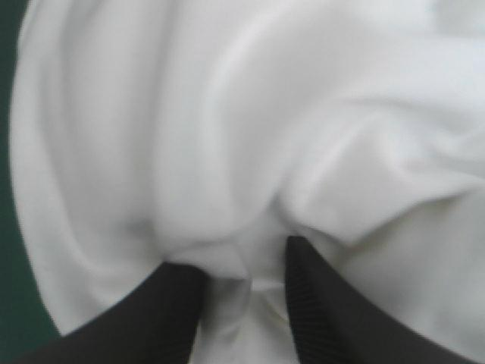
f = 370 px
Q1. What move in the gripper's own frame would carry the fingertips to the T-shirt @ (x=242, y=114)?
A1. left 0.1 centimeters, up 4.8 centimeters and forward 0.5 centimeters

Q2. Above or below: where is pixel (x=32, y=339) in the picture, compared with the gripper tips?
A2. below

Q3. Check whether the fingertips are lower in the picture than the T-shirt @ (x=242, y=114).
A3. yes

